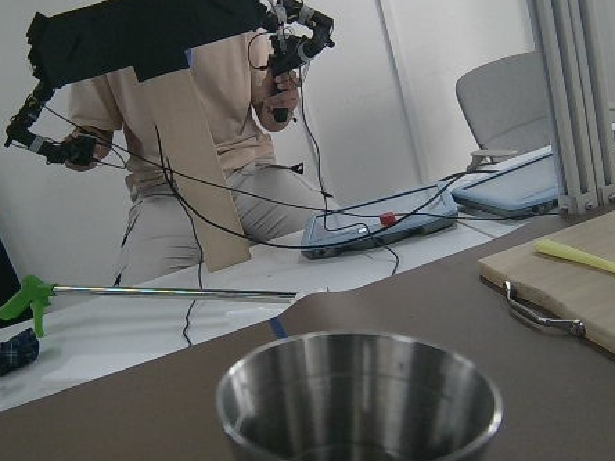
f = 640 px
Between the spot at (370, 301) and the spot at (485, 314), which is further from where the shot was taken?
The spot at (370, 301)
Estimate depth: the spot at (518, 92).
7.8 ft
How far away from the viewer does the spot at (407, 137) sit?
9.2 ft
Need to know the nearer one: the spot at (495, 76) or the spot at (592, 17).
The spot at (592, 17)
